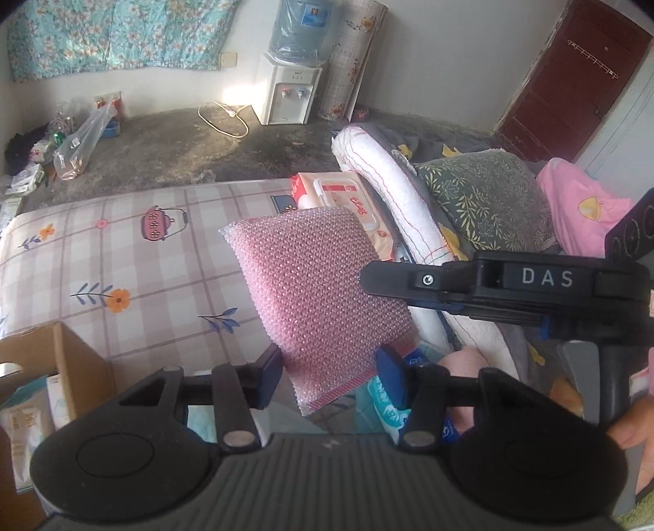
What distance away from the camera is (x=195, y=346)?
33.0 cm

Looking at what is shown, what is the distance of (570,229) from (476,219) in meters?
0.327

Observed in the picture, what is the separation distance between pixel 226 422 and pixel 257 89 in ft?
5.724

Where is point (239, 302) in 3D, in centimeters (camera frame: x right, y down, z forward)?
(-11.5, 3.1, 37.6)

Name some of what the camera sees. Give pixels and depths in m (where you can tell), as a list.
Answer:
- checked mat (123, 253): 0.362 m
- cardboard box (61, 368)
- pink bubble-wrap cushion (315, 286): 0.150 m
- green leaf pillow (487, 200): 0.479 m
- rolled white quilt (393, 192): 0.451 m
- water dispenser (290, 82)

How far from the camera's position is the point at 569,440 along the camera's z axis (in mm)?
48

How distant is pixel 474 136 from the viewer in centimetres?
222.0

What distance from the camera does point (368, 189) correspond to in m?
0.489

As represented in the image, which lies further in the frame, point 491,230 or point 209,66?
point 209,66

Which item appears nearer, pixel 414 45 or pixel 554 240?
pixel 554 240

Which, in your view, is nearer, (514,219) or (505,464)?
(505,464)

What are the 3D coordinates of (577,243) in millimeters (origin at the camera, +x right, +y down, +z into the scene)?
(551, -76, 512)

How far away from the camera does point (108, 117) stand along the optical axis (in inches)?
39.48

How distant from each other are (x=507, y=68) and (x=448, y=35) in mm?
765

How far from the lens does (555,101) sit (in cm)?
171.8

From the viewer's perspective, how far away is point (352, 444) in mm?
60

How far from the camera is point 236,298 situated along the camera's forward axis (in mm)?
378

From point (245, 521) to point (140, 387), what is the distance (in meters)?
0.057
